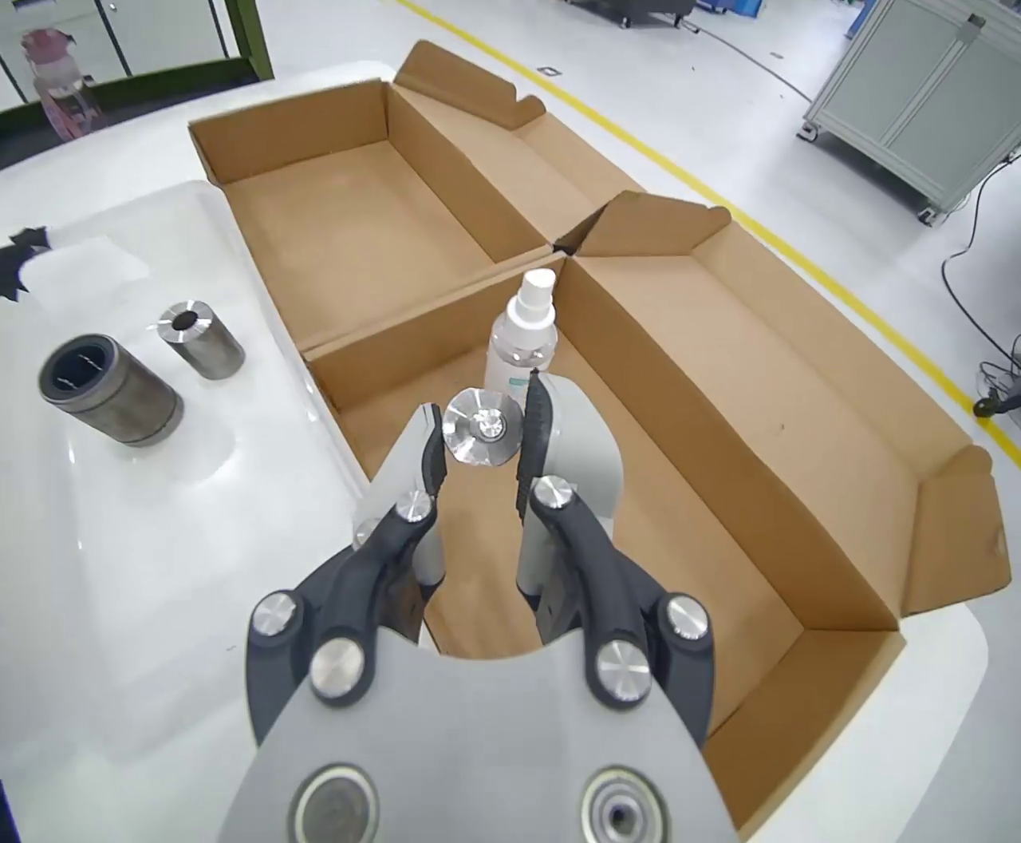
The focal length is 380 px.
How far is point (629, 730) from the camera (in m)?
0.05
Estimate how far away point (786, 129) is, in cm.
198.8
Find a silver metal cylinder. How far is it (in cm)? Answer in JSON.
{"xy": [93, 399], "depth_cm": 21.9}
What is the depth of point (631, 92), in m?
1.99
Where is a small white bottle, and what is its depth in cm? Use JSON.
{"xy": [522, 341], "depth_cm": 21.0}
